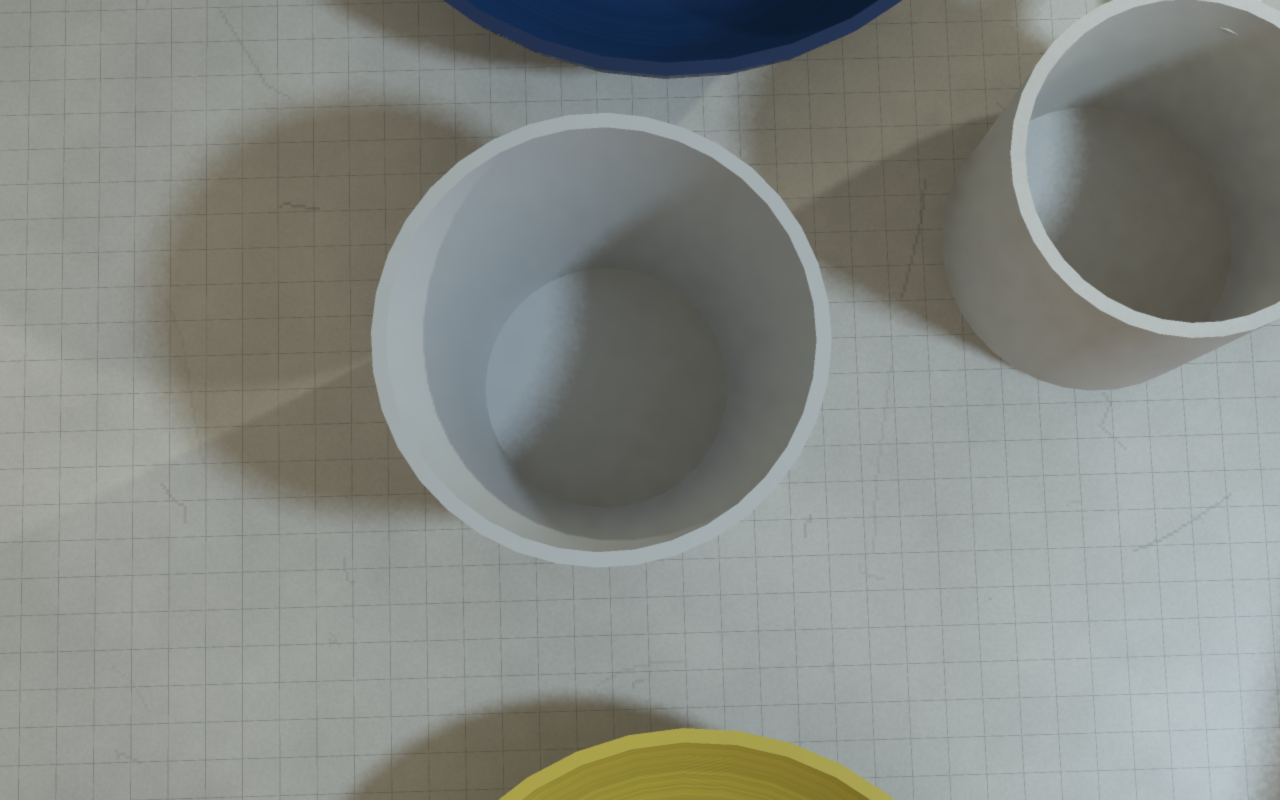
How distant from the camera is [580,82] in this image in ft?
1.429

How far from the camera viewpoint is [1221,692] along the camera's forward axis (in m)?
0.417

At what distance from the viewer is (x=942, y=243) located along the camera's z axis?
0.431 metres

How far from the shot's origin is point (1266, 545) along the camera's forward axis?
1.384ft

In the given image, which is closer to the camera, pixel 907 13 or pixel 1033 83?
pixel 1033 83

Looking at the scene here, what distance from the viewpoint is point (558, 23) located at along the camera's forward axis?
0.415 m

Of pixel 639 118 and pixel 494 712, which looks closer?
pixel 639 118

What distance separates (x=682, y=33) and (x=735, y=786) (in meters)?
0.176

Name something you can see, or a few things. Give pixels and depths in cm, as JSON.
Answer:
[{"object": "cup", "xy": [601, 340], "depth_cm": 42.3}]

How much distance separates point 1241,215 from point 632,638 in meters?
0.176

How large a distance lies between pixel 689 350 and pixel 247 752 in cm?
14.1

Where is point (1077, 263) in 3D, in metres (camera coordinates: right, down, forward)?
(0.106, -0.033, 0.426)

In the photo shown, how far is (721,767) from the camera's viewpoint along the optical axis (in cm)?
38.8

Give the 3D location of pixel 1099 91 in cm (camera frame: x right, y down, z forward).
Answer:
(10.9, -7.3, 41.9)

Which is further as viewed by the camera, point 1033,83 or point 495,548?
point 495,548

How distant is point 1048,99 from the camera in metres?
0.414

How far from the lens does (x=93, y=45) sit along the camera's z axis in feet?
1.431

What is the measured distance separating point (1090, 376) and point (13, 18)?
276mm
